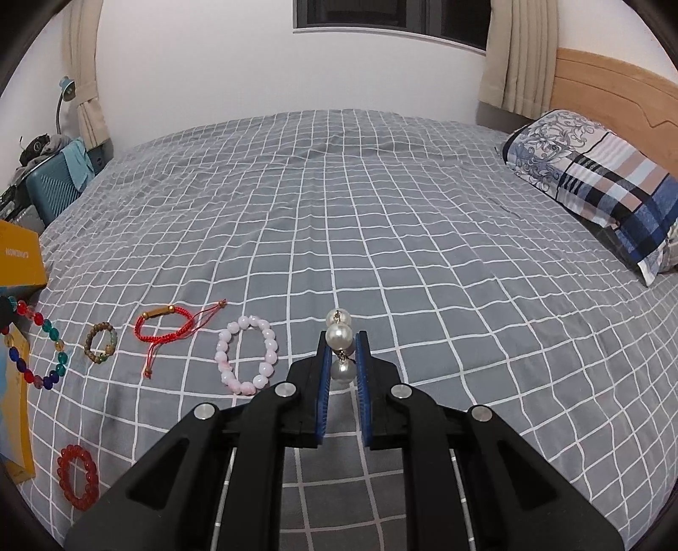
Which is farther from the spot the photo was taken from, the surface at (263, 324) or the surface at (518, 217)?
The surface at (518, 217)
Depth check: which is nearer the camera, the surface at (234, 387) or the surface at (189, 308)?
The surface at (234, 387)
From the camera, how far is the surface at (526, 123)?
87.6 cm
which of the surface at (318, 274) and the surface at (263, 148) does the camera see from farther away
The surface at (263, 148)
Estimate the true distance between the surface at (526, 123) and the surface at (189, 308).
144.7 cm
